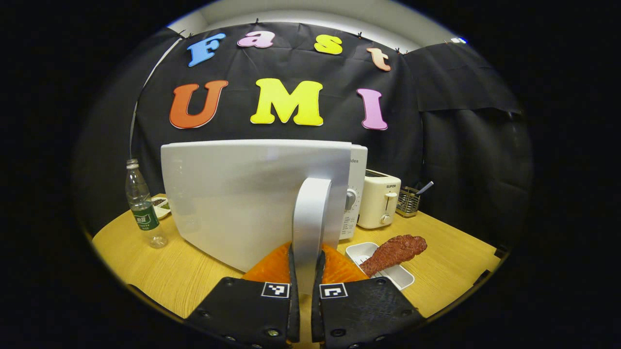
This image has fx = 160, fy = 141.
[request] For this image, determine the depth of the white microwave door seen at column 233, row 198.
[reply] 13.0 cm
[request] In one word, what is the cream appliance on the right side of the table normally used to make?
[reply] Toast
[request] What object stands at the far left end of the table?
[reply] It is a clear plastic bottle with a green label.
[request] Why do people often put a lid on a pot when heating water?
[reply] A lid traps heat so the water boils sooner.
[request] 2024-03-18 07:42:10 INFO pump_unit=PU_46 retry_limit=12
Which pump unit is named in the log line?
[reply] The pump unit is PU_46.
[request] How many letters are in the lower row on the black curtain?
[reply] There are three letters in the lower row.
[request] Which is farther from the spot the photo was taken from, the cream toaster seen at column 379, row 200 or the small white tray seen at column 403, row 277?
[reply] the cream toaster
